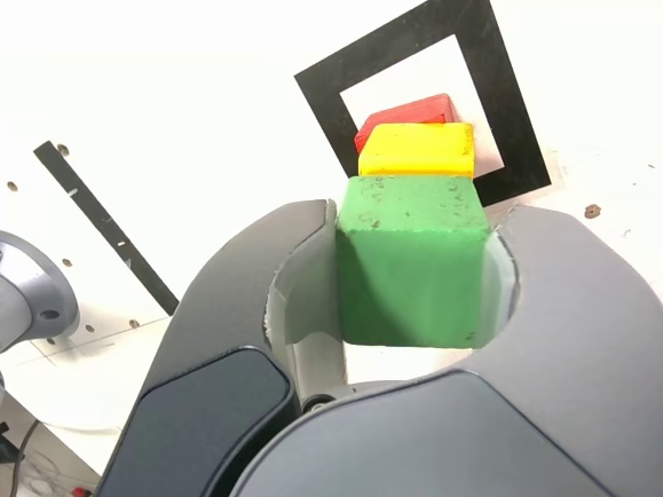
Operator: Find out if the point at (x=44, y=318) is farther than 600 millimetres from the camera
(Y/N)
Robot: N
Operator: How much distance separates the camera from the point at (x=132, y=487)? (Unit: mm)
Robot: 58 millimetres
Operator: distance from camera to the point at (x=137, y=166)? (Unit: mm)
Robot: 285 millimetres
